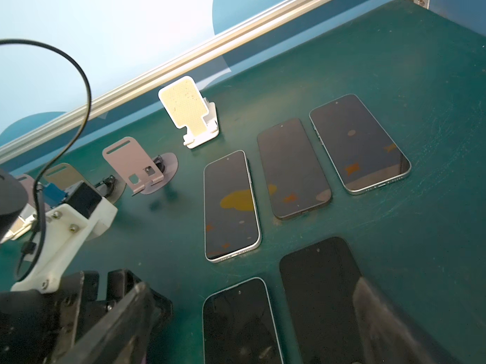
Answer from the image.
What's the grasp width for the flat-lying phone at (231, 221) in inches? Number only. 2.8
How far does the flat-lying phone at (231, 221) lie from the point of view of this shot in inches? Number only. 11.7
